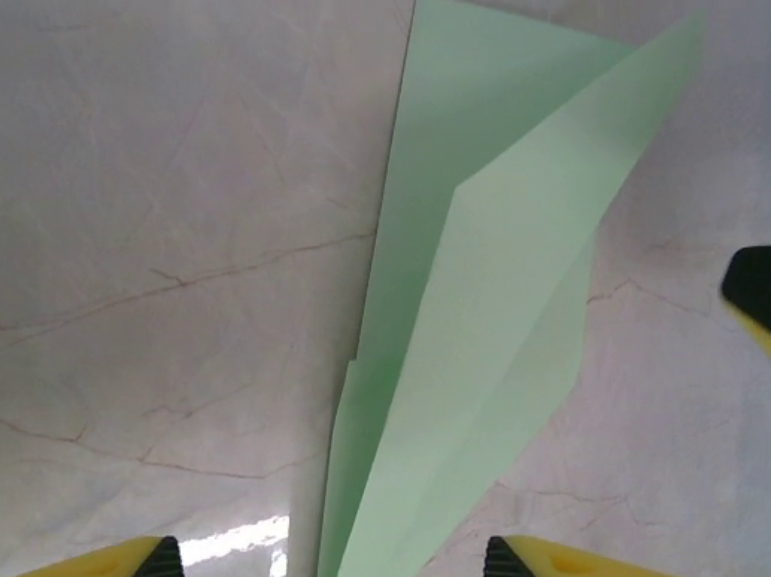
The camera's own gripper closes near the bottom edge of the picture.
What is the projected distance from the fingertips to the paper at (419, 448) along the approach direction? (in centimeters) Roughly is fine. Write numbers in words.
Seven centimetres.
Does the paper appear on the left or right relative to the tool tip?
Right.
